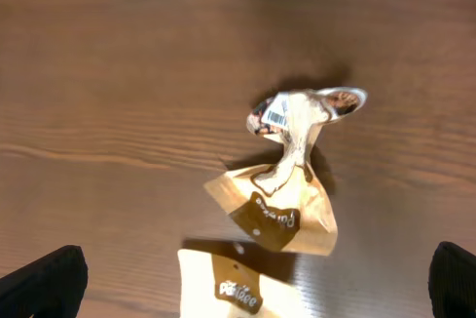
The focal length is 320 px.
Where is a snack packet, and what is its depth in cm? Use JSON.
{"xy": [273, 197], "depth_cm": 34.2}
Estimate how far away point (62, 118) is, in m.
0.447
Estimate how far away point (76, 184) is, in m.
0.443
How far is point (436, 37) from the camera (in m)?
0.357
